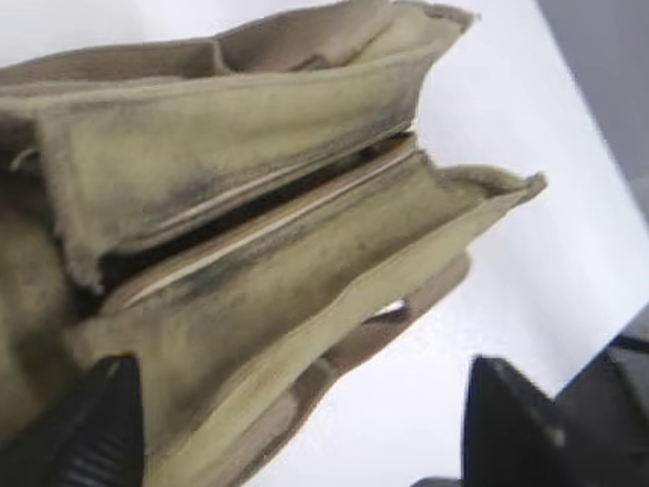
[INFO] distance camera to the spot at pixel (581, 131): 697mm
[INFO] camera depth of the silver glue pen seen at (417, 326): not in view
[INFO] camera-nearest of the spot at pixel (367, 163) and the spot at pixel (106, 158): the spot at pixel (106, 158)
